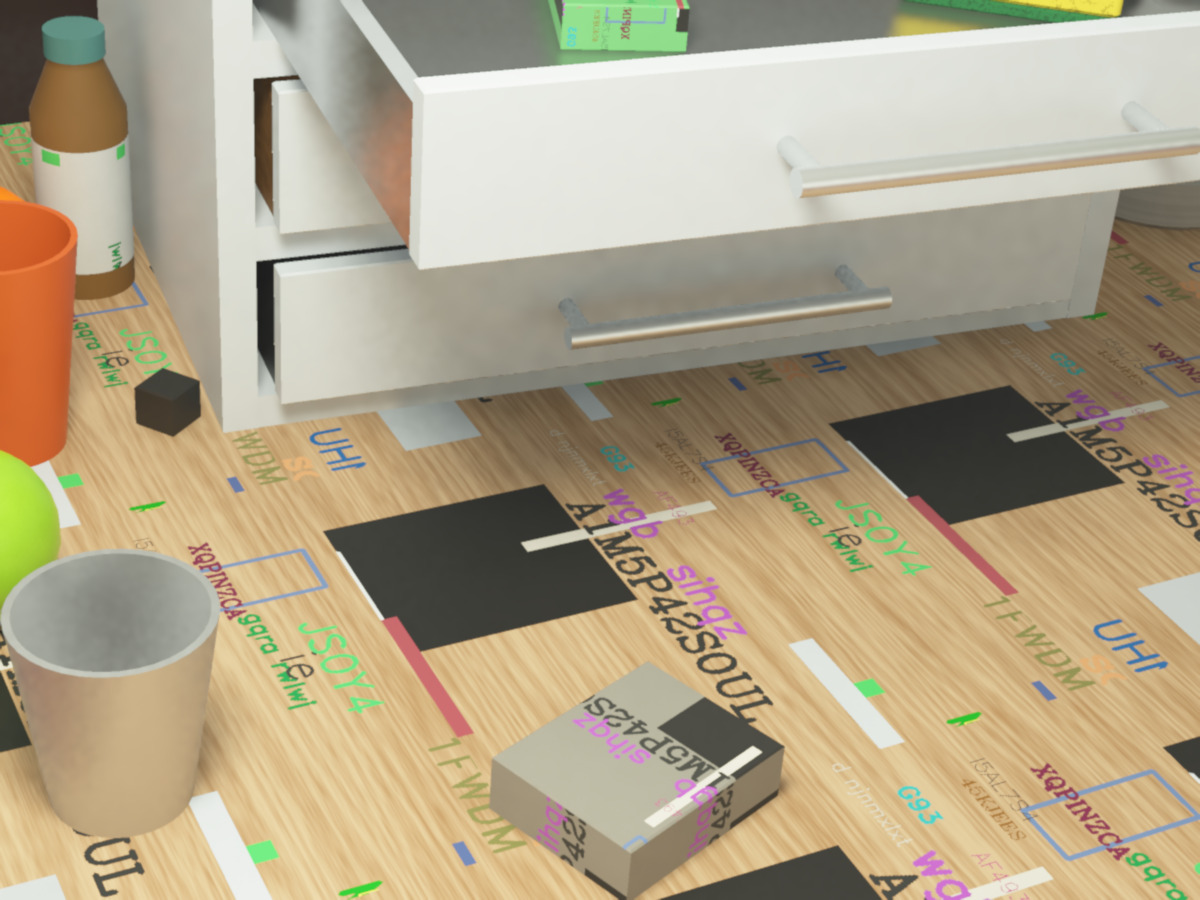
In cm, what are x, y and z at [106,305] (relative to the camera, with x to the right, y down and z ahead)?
(-25.3, -7.4, 116.2)

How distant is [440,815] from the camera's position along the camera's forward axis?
85.4 centimetres

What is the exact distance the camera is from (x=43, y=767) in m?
0.82

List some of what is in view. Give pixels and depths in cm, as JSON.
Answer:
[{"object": "bottle", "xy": [84, 153], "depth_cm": 112.1}, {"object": "box", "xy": [635, 780], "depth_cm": 83.8}]

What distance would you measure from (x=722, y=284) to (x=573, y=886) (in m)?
0.38

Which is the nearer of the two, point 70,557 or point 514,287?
point 70,557

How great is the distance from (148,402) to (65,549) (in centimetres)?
10.3

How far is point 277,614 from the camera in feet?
3.12

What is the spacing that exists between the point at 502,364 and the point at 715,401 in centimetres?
11.0

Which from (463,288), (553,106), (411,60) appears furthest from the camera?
(463,288)

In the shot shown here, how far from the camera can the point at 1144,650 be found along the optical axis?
38.27 inches

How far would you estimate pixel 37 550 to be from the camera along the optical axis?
0.91m

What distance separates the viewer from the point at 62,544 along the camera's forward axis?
0.98 metres

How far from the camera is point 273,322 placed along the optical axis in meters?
1.06

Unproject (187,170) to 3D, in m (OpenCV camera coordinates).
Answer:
(-0.193, -0.131, 1.061)

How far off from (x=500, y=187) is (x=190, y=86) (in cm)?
28.3

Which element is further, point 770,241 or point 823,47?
point 770,241

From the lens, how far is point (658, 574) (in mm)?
995
